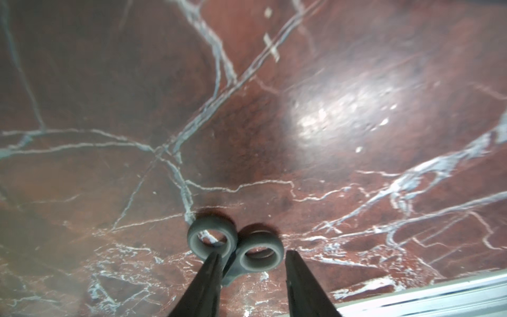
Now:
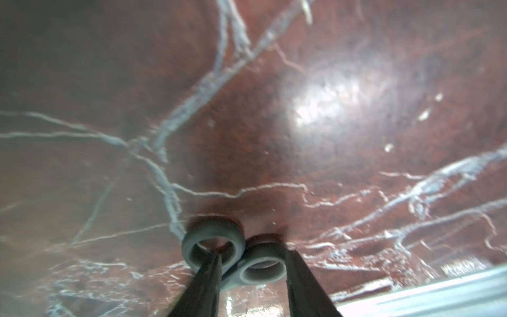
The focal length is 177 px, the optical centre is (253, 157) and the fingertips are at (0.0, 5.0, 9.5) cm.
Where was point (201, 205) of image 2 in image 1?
[208, 198]
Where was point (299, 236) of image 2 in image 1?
[293, 228]
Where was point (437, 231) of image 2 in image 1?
[427, 228]
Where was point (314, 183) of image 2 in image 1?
[299, 180]
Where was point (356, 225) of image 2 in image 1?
[344, 219]
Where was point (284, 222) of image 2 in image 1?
[278, 214]
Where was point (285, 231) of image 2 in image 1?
[279, 223]
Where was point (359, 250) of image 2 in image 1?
[351, 245]
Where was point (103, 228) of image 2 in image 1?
[135, 216]
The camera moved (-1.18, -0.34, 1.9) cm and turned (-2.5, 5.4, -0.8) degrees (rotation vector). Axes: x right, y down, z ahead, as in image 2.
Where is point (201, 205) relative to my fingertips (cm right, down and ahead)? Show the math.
Same point in image 1: (208, 198)
Lens distortion: small
With the camera's turn undone = (208, 198) rotated by (2.5, -5.4, 0.8) degrees = (190, 190)
Parallax in y = 190 - 205 = -15 px
Pixels from centre = 190 - 157 = 33 px
Depth = (focal length * move down - pixels from centre * move ahead) / parallax = (177 * (-0.34) - 33 * 1.9) / (-15) = (-60.18 - 62.7) / (-15) = -122.88 / (-15) = 8.2 cm
Right of the camera = (x - centre x) * depth / focal length = (201 - 253) * 8.2 / 177 = -2.4 cm
Down from the camera = (y - centre y) * depth / focal length = (205 - 157) * 8.2 / 177 = 2.2 cm
Offset = (right, down, depth) - fingertips = (-2.4, 2.2, 8.2) - (0.0, 5.0, 9.5) = (-2.4, -2.8, -1.3) cm
Between the fingers? no
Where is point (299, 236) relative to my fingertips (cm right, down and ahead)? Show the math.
Same point in image 1: (293, 228)
Lens distortion: small
With the camera's turn undone = (293, 228) rotated by (2.5, -5.4, 0.8) degrees = (274, 219)
Parallax in x = 274 - 299 = -25 px
Pixels from centre = 274 - 253 = 21 px
Depth = (focal length * move right - pixels from centre * move ahead) / parallax = (177 * (-1.18) - 21 * 1.9) / (-25) = (-208.86 - 39.9) / (-25) = -248.76 / (-25) = 10.0 cm
Right of the camera ≈ 2.6 cm
Down from the camera ≈ 4.1 cm
Offset = (right, down, depth) - fingertips = (2.6, 4.1, 10.0) - (0.0, 5.0, 9.5) = (2.6, -0.9, 0.5) cm
Between the fingers? maybe
